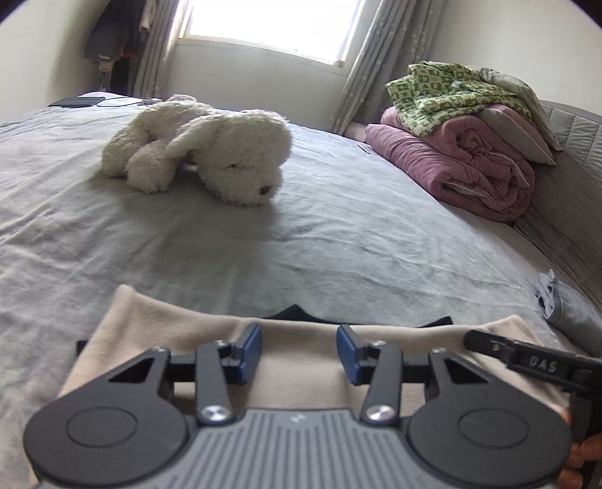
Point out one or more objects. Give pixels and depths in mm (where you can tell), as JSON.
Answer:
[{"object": "white plush dog", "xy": [203, 150], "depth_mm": 300}, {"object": "beige fleece garment", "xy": [162, 324], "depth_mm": 143}, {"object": "grey garment", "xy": [564, 305]}]

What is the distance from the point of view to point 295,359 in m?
0.15

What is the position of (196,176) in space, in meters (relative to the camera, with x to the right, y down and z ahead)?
(-0.144, -0.127, 0.373)

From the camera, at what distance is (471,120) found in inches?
26.43

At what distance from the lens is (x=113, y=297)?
0.545 ft

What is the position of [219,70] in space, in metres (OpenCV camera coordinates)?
(-0.621, -1.566, 1.807)

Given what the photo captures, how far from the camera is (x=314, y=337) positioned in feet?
0.53

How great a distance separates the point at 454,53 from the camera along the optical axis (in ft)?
4.73

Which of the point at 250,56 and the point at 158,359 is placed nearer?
the point at 158,359

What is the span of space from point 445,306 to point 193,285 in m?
0.26

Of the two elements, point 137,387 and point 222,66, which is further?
point 222,66

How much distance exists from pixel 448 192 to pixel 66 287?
0.89 m

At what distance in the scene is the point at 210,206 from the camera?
0.31 m

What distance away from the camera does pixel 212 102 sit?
6.400 ft

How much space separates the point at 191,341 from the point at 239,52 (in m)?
2.40

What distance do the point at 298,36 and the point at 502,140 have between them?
78.97 inches

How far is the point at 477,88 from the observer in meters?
0.68

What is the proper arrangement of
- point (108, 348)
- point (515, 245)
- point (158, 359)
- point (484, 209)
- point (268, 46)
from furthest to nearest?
point (268, 46), point (484, 209), point (515, 245), point (108, 348), point (158, 359)
